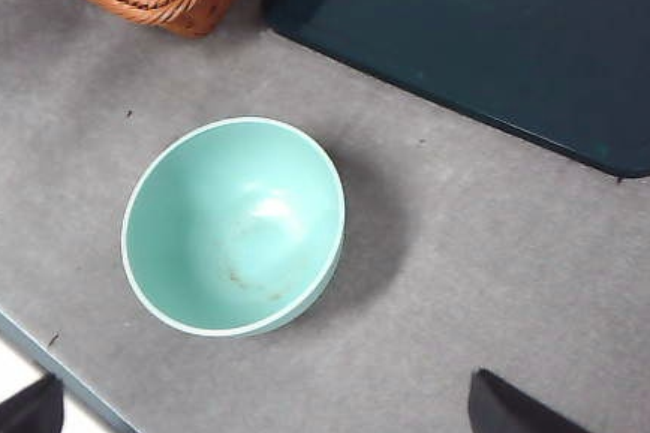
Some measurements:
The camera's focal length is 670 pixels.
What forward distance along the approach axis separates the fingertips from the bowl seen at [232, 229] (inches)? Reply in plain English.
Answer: Along the gripper's pointing direction, the bowl seen at [232, 229] lies ahead of the fingertips by 10.6 inches.
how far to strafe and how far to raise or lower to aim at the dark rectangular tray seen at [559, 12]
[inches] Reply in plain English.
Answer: The lateral and vertical move bringing the gripper in line with the dark rectangular tray is 6.6 inches to the right and 1.9 inches up.
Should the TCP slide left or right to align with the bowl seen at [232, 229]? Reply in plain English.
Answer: Relative to the gripper, the bowl seen at [232, 229] is on the left.
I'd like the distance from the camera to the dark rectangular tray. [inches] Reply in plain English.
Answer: The camera sees the dark rectangular tray at a depth of 15.3 inches.
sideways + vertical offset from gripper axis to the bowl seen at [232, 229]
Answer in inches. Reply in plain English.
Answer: The sideways and vertical offset from the gripper's axis to the bowl seen at [232, 229] is 0.8 inches to the left and 2.8 inches down.
